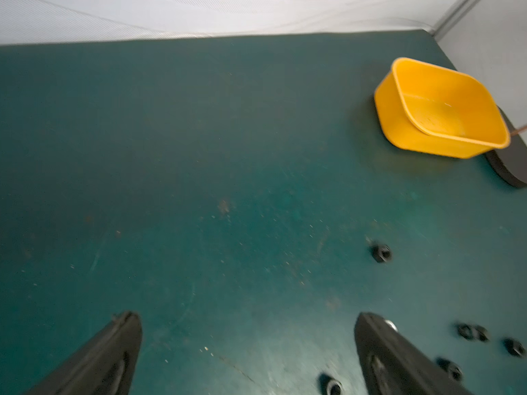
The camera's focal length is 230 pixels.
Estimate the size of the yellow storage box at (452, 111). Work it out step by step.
Physical size ≈ 24.9 cm
Edge pixels: (374, 97), (503, 121)
Apparent size = √((503 - 374)² + (121 - 97)²) = 131 px
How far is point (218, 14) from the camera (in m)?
0.383
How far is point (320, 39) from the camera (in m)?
0.494
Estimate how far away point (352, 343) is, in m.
0.293
